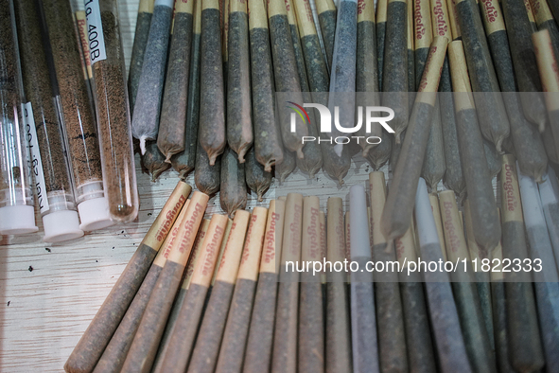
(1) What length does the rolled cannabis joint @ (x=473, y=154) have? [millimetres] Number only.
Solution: 105
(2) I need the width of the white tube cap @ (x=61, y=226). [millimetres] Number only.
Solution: 18
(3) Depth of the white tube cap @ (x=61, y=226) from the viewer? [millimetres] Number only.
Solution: 276
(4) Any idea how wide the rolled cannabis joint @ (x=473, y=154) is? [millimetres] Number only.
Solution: 11
